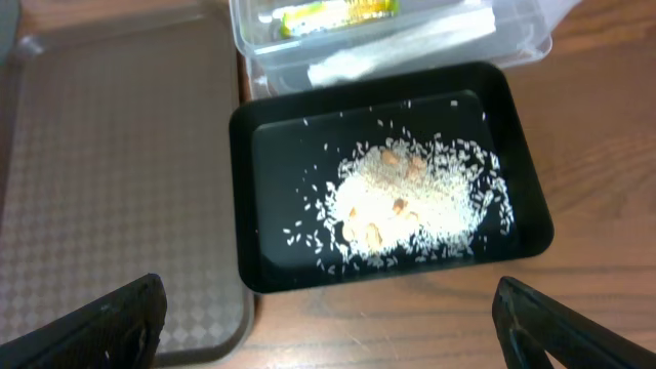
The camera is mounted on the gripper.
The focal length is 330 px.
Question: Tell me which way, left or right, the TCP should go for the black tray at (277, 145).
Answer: left

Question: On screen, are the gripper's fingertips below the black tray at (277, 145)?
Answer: yes

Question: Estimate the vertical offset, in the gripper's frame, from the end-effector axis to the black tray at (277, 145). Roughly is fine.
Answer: 4 cm down

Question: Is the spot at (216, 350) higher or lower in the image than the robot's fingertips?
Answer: lower

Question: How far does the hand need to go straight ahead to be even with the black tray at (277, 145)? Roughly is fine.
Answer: 27 cm

